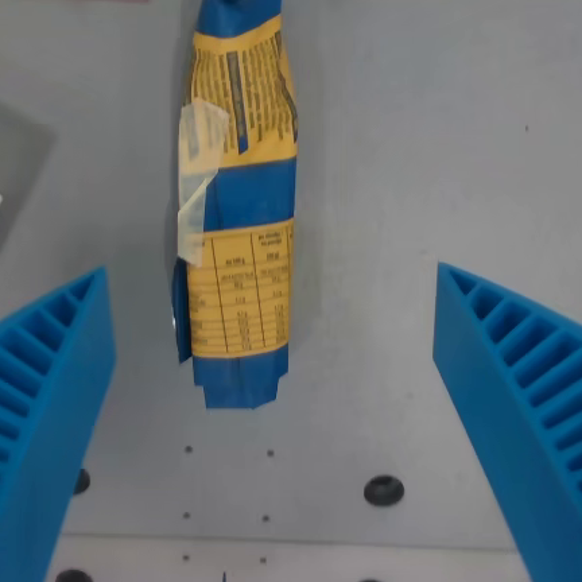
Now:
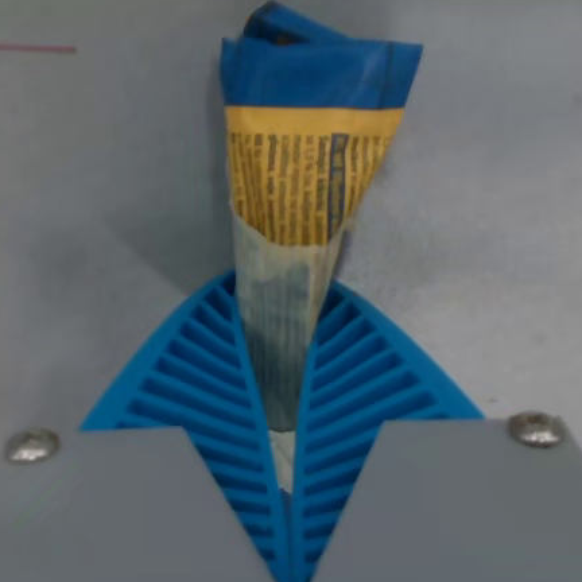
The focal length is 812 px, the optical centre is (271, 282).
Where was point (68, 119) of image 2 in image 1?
[140, 47]
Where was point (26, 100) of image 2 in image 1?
[113, 34]
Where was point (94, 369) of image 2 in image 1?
[150, 225]
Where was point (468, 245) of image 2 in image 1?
[404, 139]
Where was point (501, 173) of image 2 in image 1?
[426, 88]
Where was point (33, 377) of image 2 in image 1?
[108, 230]
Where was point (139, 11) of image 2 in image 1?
out of view
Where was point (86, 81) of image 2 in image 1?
[153, 21]
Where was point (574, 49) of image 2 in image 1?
[471, 5]
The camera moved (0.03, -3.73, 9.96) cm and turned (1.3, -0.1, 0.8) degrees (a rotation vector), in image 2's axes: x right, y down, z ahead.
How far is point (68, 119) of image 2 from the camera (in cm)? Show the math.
Match in image 1: (140, 47)
Lens distortion: small
With the camera's turn undone = (140, 47) rotated by (-1.3, 0.1, -0.8) degrees = (139, 69)
Shift in x = 139 − 68 = 71 px
Pixels from centre = 139 − 271 = -132 px
Depth = (focal length × move right − pixels from centre × move ahead) ÷ shift = (812 × 0.03 − (-132) × 9.96) ÷ 71 = (24.36 − (-1314.72)) ÷ 71 = 1339.08 ÷ 71 = 18.9 cm
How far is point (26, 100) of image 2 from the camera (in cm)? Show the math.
Match in image 1: (113, 34)
Lens distortion: small
With the camera's turn undone = (113, 34) rotated by (-1.3, 0.1, -0.8) degrees = (112, 56)
Shift in x = 112 − 26 = 86 px
Pixels from centre = 112 − 271 = -159 px
Depth = (focal length × move right − pixels from centre × move ahead) ÷ shift = (812 × 0.03 − (-159) × 9.96) ÷ 86 = (24.36 − (-1583.64)) ÷ 86 = 1608 ÷ 86 = 18.7 cm
